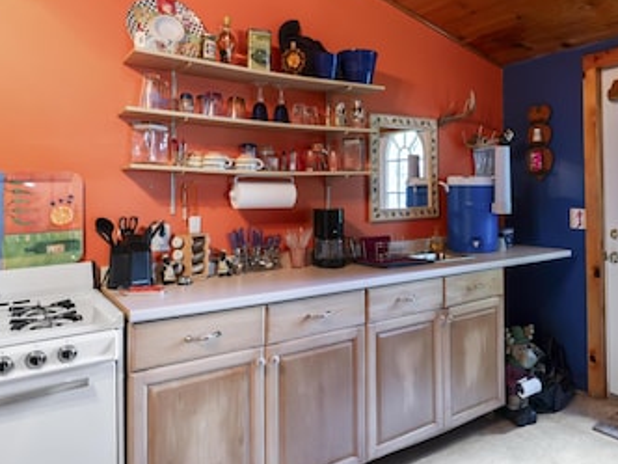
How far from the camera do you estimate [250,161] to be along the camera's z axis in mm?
2578

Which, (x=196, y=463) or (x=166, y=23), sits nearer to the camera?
(x=196, y=463)

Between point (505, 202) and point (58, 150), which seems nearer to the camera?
point (58, 150)

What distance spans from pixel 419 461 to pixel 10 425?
1690mm

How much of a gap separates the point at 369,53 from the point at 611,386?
248cm

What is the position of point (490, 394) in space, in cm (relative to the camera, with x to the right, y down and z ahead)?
(100, 89, 273)

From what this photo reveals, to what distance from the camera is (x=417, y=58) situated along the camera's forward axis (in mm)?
3125

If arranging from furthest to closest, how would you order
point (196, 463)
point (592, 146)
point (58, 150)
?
point (592, 146), point (58, 150), point (196, 463)

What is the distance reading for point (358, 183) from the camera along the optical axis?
9.84ft

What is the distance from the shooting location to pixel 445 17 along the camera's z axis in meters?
3.02

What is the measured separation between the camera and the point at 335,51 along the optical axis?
9.47 feet

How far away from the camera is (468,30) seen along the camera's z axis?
310 centimetres

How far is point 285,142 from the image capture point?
2807 mm

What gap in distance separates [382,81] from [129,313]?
1943 mm

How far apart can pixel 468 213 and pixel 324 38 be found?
1294 millimetres

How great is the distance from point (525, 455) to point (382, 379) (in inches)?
33.8

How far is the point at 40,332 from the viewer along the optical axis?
1.75 metres

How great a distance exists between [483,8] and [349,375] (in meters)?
2.16

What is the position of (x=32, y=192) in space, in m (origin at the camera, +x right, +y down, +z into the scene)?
(-1.07, -0.17, 2.35)

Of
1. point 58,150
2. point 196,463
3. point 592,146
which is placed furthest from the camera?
point 592,146

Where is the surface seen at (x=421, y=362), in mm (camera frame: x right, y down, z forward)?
(559, 629, 2469)

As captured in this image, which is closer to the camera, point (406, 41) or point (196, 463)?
point (196, 463)

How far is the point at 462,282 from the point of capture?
2.57 metres
